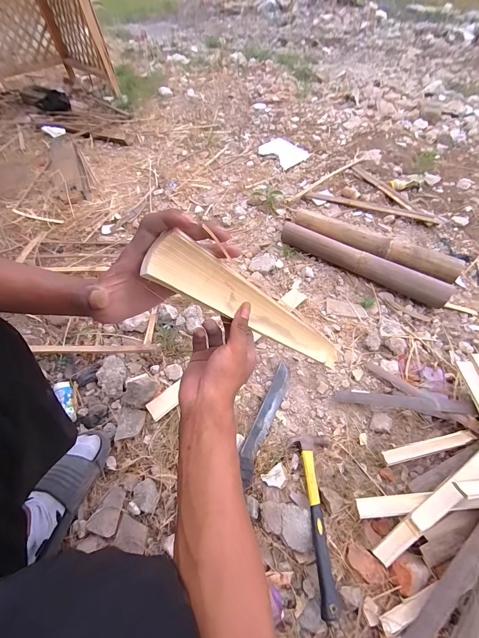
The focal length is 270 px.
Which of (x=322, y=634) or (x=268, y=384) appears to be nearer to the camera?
(x=322, y=634)

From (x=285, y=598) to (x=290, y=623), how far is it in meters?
0.028

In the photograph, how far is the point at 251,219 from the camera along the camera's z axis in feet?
3.652

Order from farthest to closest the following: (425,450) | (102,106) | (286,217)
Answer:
(102,106) > (286,217) > (425,450)

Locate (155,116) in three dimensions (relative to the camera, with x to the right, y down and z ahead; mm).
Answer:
(-606, -1461, 1972)

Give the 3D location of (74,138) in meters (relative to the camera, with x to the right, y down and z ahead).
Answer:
(-1.024, -1.122, 1.698)

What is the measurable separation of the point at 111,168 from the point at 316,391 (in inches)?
59.61

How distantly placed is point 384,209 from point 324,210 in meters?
0.241

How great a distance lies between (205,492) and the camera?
0.234 metres

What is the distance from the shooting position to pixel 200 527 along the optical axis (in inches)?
8.59

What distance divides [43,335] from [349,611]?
0.899 meters

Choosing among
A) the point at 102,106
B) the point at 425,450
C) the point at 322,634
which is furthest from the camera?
the point at 102,106

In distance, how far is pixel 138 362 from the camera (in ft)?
2.292

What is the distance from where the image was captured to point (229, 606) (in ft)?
0.626

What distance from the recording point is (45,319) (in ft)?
2.594

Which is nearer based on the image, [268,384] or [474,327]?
[268,384]

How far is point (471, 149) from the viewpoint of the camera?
57.47 inches

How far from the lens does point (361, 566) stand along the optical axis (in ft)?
1.509

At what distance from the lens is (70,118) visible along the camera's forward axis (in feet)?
6.317

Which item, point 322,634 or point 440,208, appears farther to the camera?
point 440,208

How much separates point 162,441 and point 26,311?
400 mm

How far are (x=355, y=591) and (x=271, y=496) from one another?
0.181 meters

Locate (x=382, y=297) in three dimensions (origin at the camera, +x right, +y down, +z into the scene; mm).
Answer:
(447, -66, 854)
